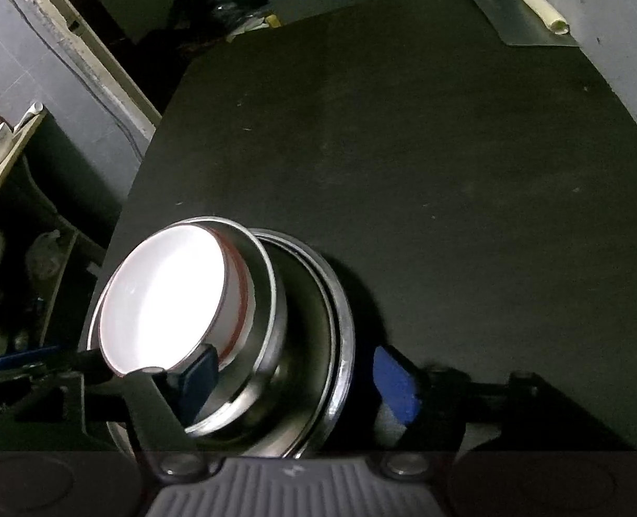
distance camera the spot at (16, 501)
[metres] Round it.
0.03m
I'd like to know the distance between the spot at (585, 217) and the spot at (316, 349). [metres] Round it.
0.18m
Not the pixel distance, the real one: how far is the spot at (274, 114) from the spot at (417, 68) in metres? Round it.
0.14m
Along the viewing direction, how far away is the spot at (517, 298) in metres? Round it.
0.19m
Please estimate how far the spot at (16, 501) lies from the spot at (517, 298). [metres] Round it.
0.22m
Looking from the camera, how much further away is the spot at (417, 68) than the spot at (316, 349) in metres? Round it.
0.15m
is the spot at (585, 217) nearer to camera compared to the spot at (41, 274)
yes
